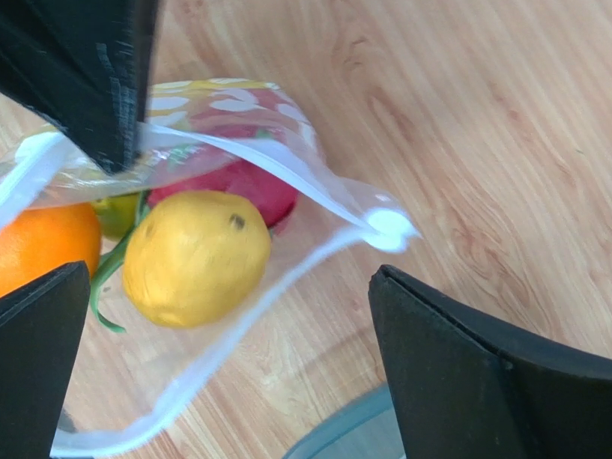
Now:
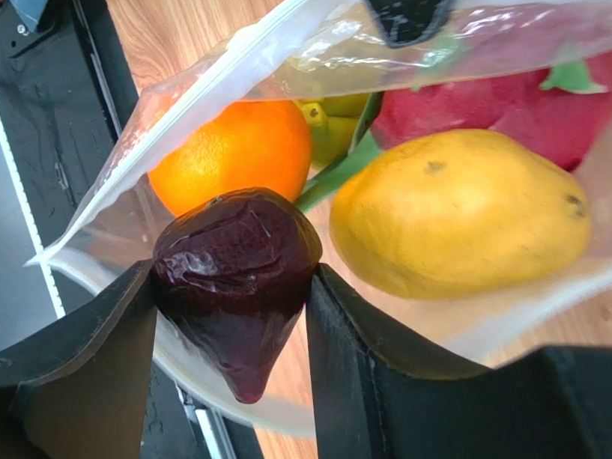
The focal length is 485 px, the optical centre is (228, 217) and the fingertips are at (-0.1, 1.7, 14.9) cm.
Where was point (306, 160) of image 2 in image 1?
[95, 240]
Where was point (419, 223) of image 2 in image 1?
[151, 270]
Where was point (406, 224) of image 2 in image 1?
[145, 273]
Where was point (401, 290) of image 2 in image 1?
[178, 322]
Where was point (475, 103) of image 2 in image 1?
[212, 176]
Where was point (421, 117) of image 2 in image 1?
[180, 190]
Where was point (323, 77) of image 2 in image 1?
[83, 190]
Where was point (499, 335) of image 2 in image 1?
[228, 334]
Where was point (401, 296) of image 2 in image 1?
[186, 328]
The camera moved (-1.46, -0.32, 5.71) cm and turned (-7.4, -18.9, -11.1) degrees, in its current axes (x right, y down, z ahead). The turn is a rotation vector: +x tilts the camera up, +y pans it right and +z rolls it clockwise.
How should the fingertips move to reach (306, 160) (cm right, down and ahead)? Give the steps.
Match in image 1: (95, 240)
Lens distortion: small
Corrected for the turn = (95, 240) rotated by (7.4, 18.9, 11.1) degrees = (261, 167)
Parallax in x = 261 − 306 = -45 px
Pixels from centre = 261 − 228 = 33 px
Depth = (focal length × move right − pixels from centre × move ahead) / parallax = (485 × (-1.46) − 33 × 5.71) / (-45) = (-708.1 − 188.43) / (-45) = -896.53 / (-45) = 19.9 cm
Right of the camera = (x − centre x) × depth / focal length = (306 − 228) × 19.9 / 485 = 3.2 cm
Down from the camera = (y − centre y) × depth / focal length = (160 − 217) × 19.9 / 485 = -2.3 cm
From the fingertips = (right, down, depth) − fingertips = (3.2, -2.3, 19.9) − (-0.1, 1.7, 14.9) = (3.3, -4.0, 5.0) cm
Between the fingers? no
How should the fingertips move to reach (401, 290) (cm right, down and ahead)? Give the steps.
Match in image 1: (178, 322)
Lens distortion: small
Corrected for the turn = (178, 322) rotated by (7.4, 18.9, 11.1) degrees = (325, 263)
Parallax in x = 325 − 401 = -76 px
Pixels from centre = 325 − 228 = 97 px
Depth = (focal length × move right − pixels from centre × move ahead) / parallax = (485 × (-1.46) − 97 × 5.71) / (-76) = (-708.1 − 553.87) / (-76) = -1261.97 / (-76) = 16.6 cm
Right of the camera = (x − centre x) × depth / focal length = (401 − 228) × 16.6 / 485 = 5.9 cm
Down from the camera = (y − centre y) × depth / focal length = (290 − 217) × 16.6 / 485 = 2.5 cm
From the fingertips = (right, down, depth) − fingertips = (5.9, 2.5, 16.6) − (-0.1, 1.7, 14.9) = (6.0, 0.8, 1.7) cm
Between the fingers? no
